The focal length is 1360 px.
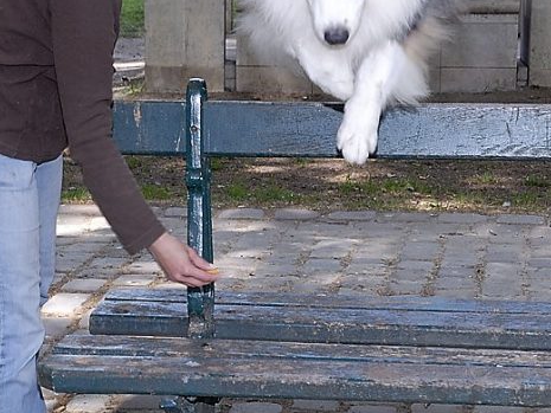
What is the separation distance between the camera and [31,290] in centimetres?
361

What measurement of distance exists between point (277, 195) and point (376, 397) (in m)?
4.78

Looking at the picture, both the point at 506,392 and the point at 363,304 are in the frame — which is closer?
the point at 506,392

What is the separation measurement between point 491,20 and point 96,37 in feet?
25.9

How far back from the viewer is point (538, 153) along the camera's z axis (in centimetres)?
401

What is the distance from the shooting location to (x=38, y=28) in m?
3.35

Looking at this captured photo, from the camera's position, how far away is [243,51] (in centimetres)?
890

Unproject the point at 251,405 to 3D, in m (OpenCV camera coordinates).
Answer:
(-0.09, 0.72, 4.92)

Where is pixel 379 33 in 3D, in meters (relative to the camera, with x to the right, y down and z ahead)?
(0.34, -0.56, 4.39)

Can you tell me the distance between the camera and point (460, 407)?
4.88 m

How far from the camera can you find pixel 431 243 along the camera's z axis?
7117 millimetres

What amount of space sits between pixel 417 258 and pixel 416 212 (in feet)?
3.46

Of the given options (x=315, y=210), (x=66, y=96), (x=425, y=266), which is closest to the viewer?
(x=66, y=96)

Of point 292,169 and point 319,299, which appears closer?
point 319,299

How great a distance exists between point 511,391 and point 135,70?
957 cm

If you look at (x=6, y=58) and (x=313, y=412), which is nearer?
(x=6, y=58)

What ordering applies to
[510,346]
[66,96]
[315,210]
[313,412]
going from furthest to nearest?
[315,210], [313,412], [510,346], [66,96]

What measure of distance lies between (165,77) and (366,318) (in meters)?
7.19

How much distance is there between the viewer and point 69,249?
7007 mm

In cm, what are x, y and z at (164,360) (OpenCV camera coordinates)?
(-30, 42, 368)

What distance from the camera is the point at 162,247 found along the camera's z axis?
3.37 meters

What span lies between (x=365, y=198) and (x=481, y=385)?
15.9 ft

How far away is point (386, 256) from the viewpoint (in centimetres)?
686
